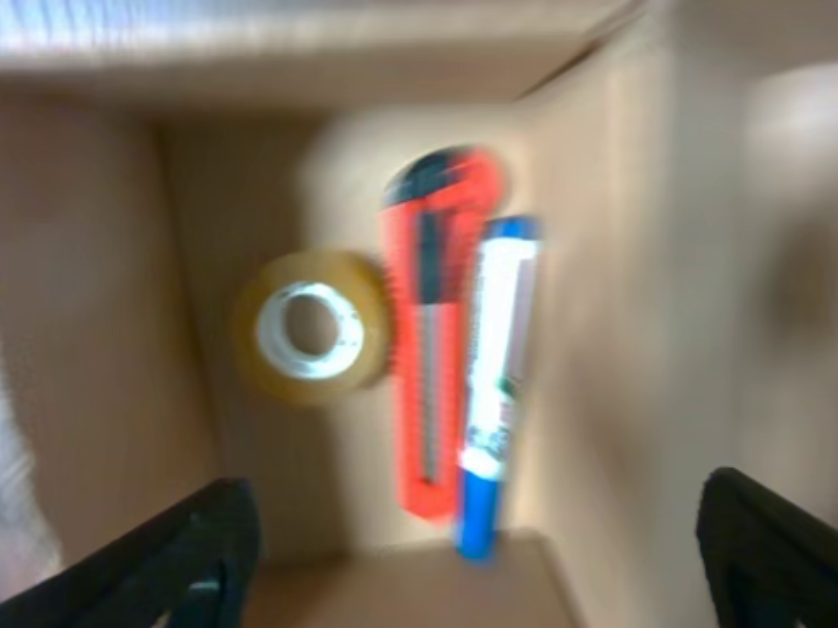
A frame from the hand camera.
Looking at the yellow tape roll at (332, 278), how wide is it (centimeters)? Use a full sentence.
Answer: A gripper closing on the yellow tape roll at (332, 278) needs an opening of about 5.9 cm.
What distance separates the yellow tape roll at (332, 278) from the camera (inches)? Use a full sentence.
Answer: The distance from the camera to the yellow tape roll at (332, 278) is 8.8 in.
